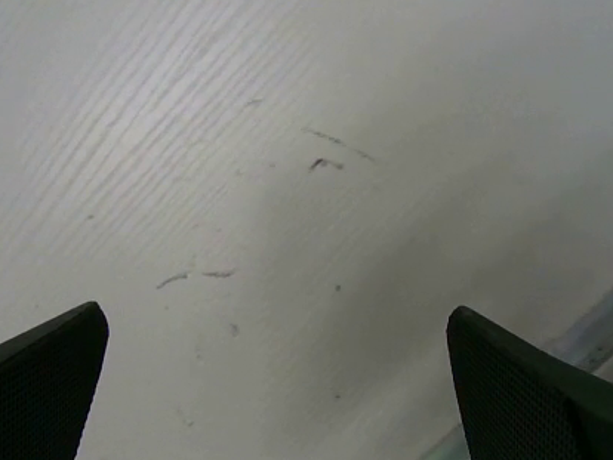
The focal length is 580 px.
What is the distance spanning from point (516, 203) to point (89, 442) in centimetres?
22.8

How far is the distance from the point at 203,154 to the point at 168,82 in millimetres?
34

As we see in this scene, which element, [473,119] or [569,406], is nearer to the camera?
[569,406]

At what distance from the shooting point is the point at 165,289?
0.262 metres

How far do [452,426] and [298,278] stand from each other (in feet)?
0.321

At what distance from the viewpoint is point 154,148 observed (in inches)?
9.96

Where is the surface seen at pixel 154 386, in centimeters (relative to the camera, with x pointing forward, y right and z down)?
(27.0, -7.2, 7.4)

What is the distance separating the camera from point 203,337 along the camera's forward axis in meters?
0.264

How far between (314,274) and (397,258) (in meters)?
0.037

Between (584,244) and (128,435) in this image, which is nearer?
(584,244)

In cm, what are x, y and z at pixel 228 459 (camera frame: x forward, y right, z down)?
(27.2, -3.7, 11.0)

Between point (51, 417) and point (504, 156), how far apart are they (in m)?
0.196

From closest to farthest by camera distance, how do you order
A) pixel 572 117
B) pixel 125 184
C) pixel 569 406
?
1. pixel 569 406
2. pixel 572 117
3. pixel 125 184

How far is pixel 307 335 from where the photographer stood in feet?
0.851

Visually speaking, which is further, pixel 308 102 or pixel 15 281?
pixel 15 281

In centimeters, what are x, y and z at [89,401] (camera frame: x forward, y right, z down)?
(13.8, -5.3, 4.2)

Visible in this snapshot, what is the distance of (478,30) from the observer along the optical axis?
0.235m

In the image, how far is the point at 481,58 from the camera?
0.236 m

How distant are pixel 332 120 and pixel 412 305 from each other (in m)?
0.087

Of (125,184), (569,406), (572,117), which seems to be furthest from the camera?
(125,184)

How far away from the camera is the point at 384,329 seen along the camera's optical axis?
256 millimetres

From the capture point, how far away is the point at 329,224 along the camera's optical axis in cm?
25.1

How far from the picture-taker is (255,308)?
0.852 feet
